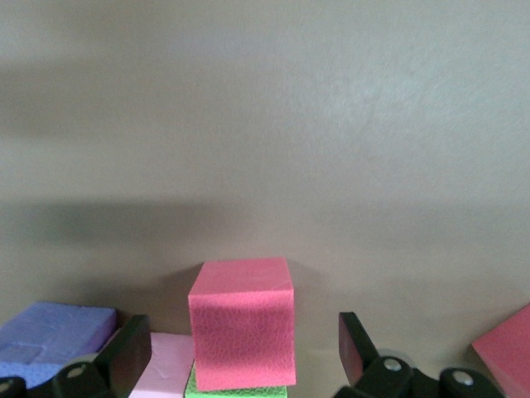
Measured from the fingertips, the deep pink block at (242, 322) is 13 millimeters away.
